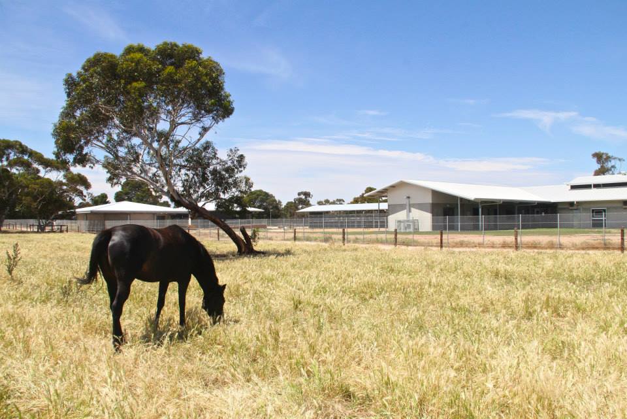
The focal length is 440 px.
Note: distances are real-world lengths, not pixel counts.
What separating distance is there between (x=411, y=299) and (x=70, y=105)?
1762 centimetres

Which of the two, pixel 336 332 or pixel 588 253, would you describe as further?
pixel 588 253

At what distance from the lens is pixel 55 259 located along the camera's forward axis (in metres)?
16.2

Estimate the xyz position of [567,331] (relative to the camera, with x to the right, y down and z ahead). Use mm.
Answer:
(3282, 1571, 5668)

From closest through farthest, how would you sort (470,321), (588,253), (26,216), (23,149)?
(470,321) < (588,253) < (23,149) < (26,216)

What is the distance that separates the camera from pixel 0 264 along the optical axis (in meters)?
13.9

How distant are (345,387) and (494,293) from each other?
5.20 m

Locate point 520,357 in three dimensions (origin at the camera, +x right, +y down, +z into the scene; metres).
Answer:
(2.13, 1.52, 4.50)

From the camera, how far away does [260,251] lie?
2156 cm

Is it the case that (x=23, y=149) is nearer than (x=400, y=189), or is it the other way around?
(x=400, y=189)

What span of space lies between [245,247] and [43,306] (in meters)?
13.8

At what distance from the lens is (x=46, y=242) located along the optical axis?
27.9 meters

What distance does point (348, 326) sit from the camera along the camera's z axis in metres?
6.02

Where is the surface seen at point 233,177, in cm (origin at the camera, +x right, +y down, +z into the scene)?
(-417, -167, 2283)

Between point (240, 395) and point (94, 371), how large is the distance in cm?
169

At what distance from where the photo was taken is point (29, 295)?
26.9 feet

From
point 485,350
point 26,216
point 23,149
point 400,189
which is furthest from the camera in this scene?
point 26,216

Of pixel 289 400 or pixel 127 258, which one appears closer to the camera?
pixel 289 400

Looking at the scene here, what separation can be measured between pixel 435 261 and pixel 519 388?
10733mm

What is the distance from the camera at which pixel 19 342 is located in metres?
5.09

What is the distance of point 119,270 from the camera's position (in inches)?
216

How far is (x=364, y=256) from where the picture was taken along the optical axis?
1661cm

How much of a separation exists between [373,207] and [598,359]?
220 feet
